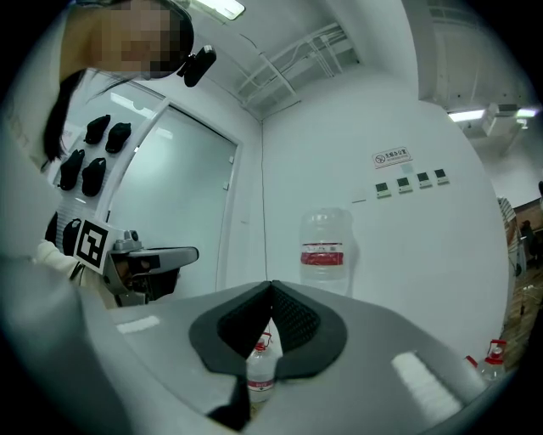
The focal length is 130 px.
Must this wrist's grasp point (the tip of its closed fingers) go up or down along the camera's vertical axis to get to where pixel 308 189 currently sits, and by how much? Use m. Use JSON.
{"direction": "up", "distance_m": 0.261}

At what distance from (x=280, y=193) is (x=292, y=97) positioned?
1.691 meters

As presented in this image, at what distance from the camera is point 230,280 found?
3.356ft

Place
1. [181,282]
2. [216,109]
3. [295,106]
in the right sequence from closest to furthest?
[181,282] → [216,109] → [295,106]

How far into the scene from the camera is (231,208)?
3.860ft

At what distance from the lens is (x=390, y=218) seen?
581mm

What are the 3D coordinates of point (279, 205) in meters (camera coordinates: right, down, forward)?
(0.060, -0.098, 1.114)

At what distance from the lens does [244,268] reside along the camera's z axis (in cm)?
114.5

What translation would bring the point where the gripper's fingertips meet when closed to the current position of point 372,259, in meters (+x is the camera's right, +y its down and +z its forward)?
(0.566, 0.188, 0.485)

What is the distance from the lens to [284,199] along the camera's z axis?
1095 mm

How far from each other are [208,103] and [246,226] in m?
1.566

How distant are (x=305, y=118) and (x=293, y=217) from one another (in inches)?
45.60

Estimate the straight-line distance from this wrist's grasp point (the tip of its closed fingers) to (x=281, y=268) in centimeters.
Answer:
89.5

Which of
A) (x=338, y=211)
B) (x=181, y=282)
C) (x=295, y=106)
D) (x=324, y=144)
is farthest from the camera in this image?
(x=295, y=106)

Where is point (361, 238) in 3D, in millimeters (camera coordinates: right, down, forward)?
(520, 129, 666)

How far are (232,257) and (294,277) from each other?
574 mm

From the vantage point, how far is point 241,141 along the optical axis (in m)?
1.427

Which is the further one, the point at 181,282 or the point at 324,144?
the point at 324,144

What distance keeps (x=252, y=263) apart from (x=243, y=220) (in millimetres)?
424

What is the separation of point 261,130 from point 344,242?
6.254 feet

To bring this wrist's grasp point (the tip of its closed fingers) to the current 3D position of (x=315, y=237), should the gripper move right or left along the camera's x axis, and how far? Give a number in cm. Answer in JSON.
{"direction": "right", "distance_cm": 20.9}

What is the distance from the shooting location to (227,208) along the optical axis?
1155 millimetres

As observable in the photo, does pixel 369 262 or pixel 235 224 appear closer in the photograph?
pixel 369 262

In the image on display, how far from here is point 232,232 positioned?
1.149 m

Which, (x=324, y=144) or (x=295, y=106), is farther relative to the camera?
(x=295, y=106)

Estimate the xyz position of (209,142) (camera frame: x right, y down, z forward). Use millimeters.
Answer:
(-643, -761, 1137)

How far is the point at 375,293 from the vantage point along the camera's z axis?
52.7cm
